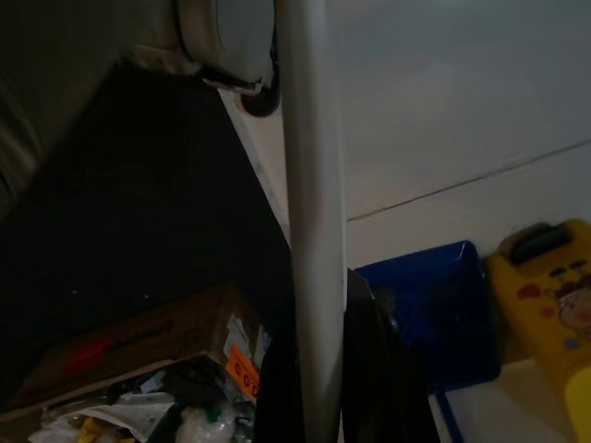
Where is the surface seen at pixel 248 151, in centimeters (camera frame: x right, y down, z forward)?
(-7.9, -10.9, 62.6)

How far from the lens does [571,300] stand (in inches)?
22.80

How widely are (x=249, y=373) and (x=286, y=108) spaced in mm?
663

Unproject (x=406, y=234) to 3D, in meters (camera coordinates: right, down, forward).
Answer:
(0.215, 0.036, 0.721)

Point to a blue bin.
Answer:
(435, 314)

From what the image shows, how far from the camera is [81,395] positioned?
25.67 inches

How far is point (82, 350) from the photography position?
2.574 ft

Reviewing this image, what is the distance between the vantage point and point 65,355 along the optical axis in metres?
0.801

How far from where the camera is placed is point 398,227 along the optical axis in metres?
0.713

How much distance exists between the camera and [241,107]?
58.7 cm

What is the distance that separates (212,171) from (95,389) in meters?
0.438

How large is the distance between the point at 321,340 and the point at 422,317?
0.815 metres

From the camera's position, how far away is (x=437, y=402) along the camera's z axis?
764 mm

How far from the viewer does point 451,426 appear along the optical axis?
0.703 m

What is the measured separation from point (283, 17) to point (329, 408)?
0.069 meters

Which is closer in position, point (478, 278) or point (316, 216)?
point (316, 216)

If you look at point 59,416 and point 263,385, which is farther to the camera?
point 59,416
